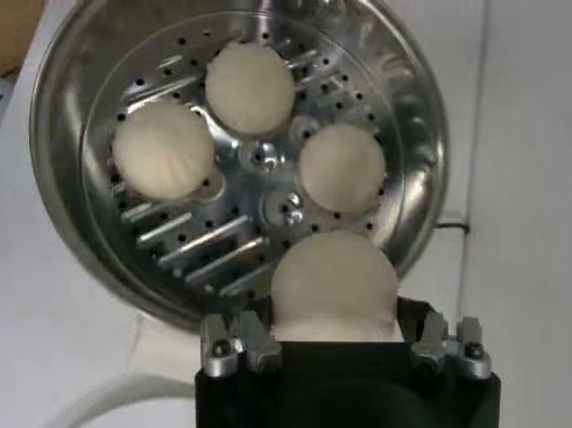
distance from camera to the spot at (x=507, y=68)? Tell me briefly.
Along the camera's viewing axis, the spot at (x=507, y=68) is 0.51m out.
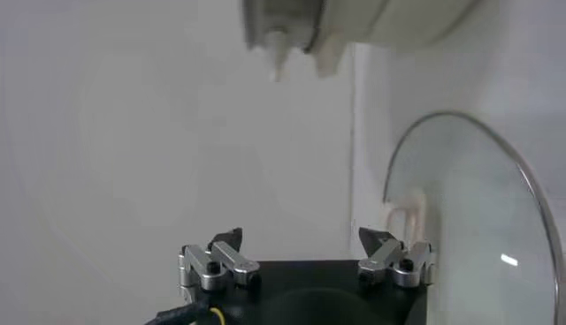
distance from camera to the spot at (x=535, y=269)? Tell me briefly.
Along the camera's viewing axis, the spot at (x=535, y=269) is 0.22m out.
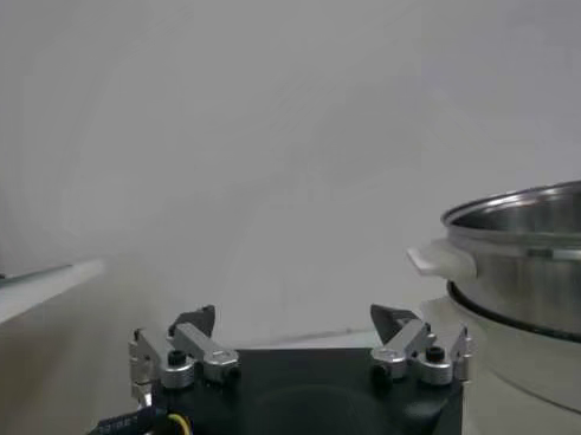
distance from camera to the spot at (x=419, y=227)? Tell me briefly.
Along the camera's viewing axis, the spot at (x=419, y=227) is 0.67m out.
